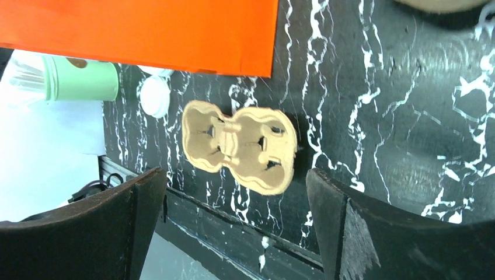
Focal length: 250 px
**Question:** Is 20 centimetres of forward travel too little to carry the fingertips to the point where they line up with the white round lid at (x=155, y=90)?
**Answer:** yes

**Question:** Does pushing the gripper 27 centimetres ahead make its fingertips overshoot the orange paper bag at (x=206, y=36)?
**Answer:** yes

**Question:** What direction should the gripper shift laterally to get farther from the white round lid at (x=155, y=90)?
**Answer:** right

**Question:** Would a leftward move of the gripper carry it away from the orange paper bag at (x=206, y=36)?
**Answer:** no

